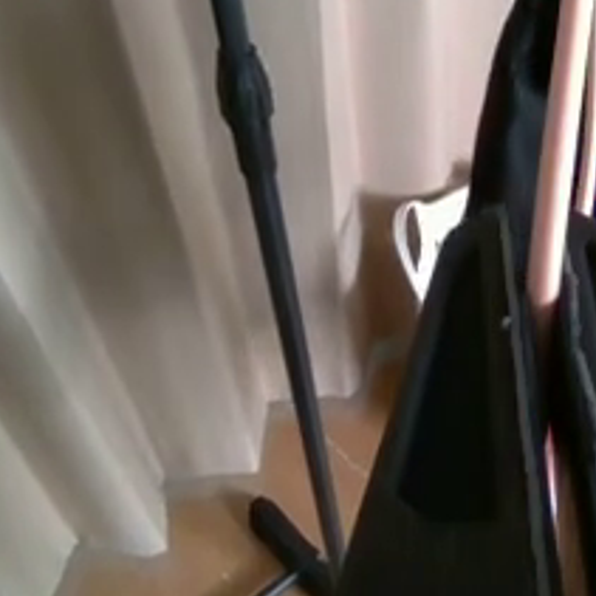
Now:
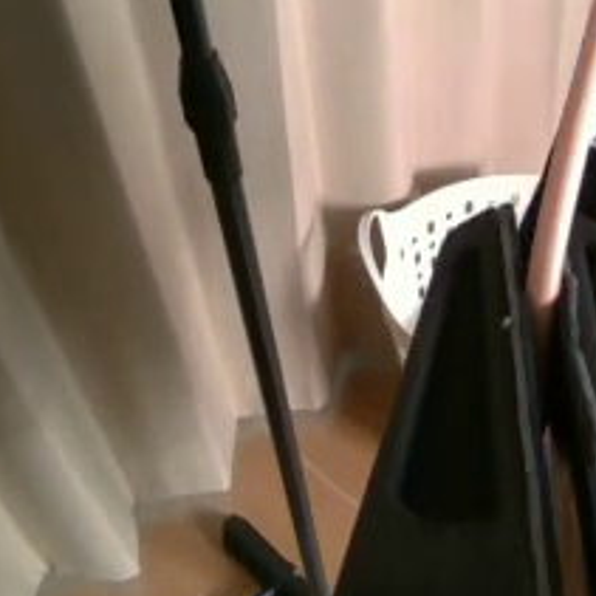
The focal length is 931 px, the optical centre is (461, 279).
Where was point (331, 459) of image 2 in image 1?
[360, 445]
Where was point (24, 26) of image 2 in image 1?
[69, 11]
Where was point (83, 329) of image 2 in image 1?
[119, 309]
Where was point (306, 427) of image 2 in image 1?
[334, 414]
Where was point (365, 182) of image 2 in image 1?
[404, 173]
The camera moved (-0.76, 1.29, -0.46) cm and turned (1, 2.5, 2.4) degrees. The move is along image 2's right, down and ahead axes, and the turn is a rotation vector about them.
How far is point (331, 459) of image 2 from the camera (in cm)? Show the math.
Match in image 1: (360, 445)
Lens distortion: small
Without the rotation = (360, 445) rotated by (-1, -2.5, -2.4) degrees = (326, 468)
Shift in y = 468 − 459 = 9 px, too small to triangulate
Estimated depth ≈ 132.5 cm
